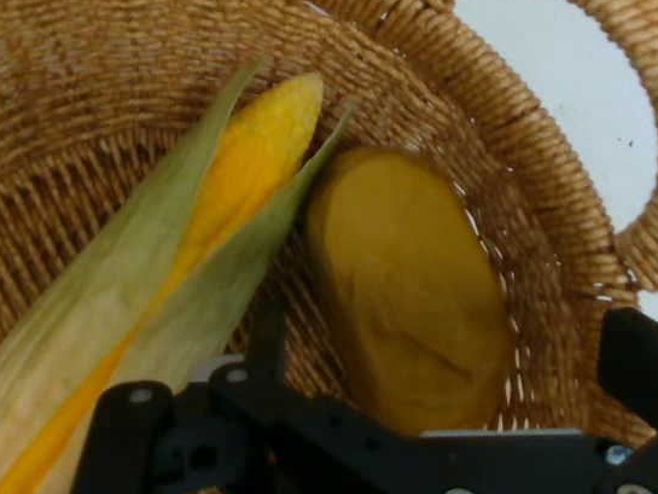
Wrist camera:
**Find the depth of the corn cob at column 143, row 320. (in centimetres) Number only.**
19.6

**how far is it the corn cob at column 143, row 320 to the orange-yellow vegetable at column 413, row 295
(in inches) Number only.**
2.9

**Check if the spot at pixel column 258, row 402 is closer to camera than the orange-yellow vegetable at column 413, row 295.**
yes

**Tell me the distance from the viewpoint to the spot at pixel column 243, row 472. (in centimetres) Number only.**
13.4

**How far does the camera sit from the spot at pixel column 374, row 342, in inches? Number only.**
8.0

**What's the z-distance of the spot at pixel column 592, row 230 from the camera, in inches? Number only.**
7.6

